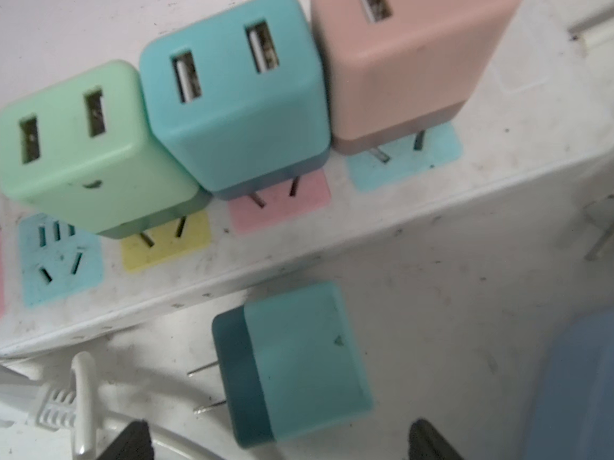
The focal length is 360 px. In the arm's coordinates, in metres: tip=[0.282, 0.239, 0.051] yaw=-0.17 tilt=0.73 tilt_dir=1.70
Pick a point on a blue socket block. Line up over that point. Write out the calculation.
Blue socket block: at (233, 74)
Spot straight below the gripper: (288, 423)
Gap right in the picture ≈ 0.001 m
Gap up in the picture ≈ 0.077 m
Picture right, in the arm's axes = (cos(yaw), sin(yaw)) = (cos(-0.17), sin(-0.17)) = (0.986, -0.169)
Picture up, in the arm's axes = (-sin(yaw), cos(yaw)) = (0.169, 0.986)
Move = gap right * picture right + gap up * picture up = 0.001 * (0.986, -0.169) + 0.077 * (0.169, 0.986) = (0.014, 0.076) m
Goal = tip + move = (0.282, 0.239) + (0.014, 0.076) = (0.296, 0.315) m
Distance to move = sqrt(0.014^2 + 0.076^2) = 0.077 m
Already lined up (within 0.02 m)? 0.077 >= 0.02, so no
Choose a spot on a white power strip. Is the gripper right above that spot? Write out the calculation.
White power strip: at (534, 123)
Spot straight below the gripper: (288, 423)
Gap right in the picture ≈ 0.077 m
Gap up in the picture ≈ 0.081 m
Picture right, in the arm's axes = (cos(yaw), sin(yaw)) = (cos(-0.17), sin(-0.17)) = (0.986, -0.169)
Picture up, in the arm's axes = (-sin(yaw), cos(yaw)) = (0.169, 0.986)
Move = gap right * picture right + gap up * picture up = 0.077 * (0.986, -0.169) + 0.081 * (0.169, 0.986) = (0.090, 0.067) m
Goal = tip + move = (0.282, 0.239) + (0.090, 0.067) = (0.372, 0.306) m
Distance to move = sqrt(0.090^2 + 0.067^2) = 0.112 m
Lined up (within 0.02 m)? 0.112 >= 0.02, so no
